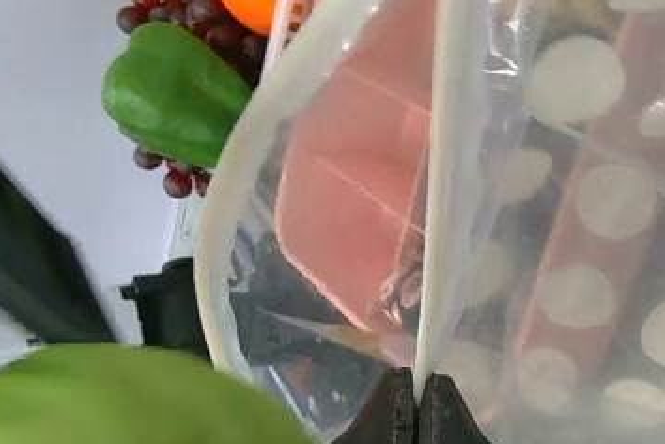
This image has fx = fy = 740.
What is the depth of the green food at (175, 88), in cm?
45.4
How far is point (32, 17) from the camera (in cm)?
65.2
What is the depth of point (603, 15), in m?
0.312
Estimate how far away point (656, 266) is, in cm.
32.5
